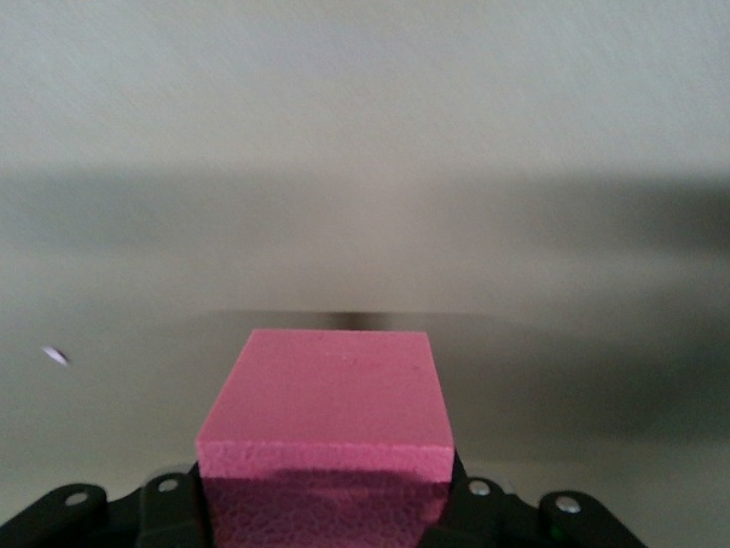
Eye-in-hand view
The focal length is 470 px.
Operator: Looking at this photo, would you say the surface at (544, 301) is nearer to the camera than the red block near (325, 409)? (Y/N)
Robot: N.
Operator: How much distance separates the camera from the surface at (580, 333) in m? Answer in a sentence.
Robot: It's 0.194 metres away.
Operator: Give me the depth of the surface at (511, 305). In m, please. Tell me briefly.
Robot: Around 0.191 metres.
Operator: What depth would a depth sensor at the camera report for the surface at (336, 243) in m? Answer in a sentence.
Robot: It's about 0.186 metres away.
